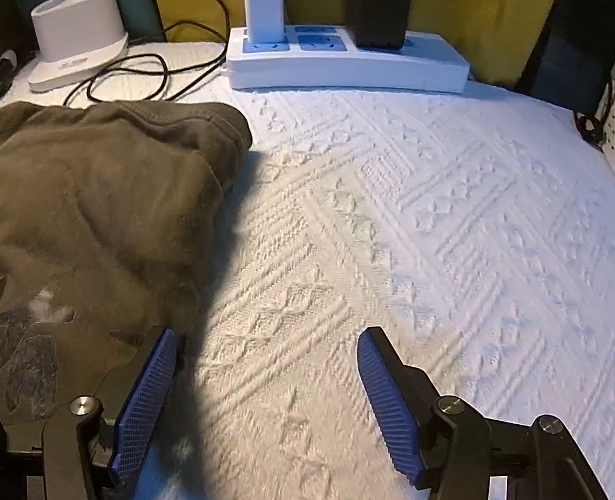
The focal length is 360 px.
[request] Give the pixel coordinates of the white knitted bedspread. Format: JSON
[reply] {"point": [474, 251]}
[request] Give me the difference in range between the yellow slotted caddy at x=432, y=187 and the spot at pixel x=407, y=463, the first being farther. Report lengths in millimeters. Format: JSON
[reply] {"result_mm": null}
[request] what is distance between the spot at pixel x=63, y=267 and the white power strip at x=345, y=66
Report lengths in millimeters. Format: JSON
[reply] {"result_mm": 218}
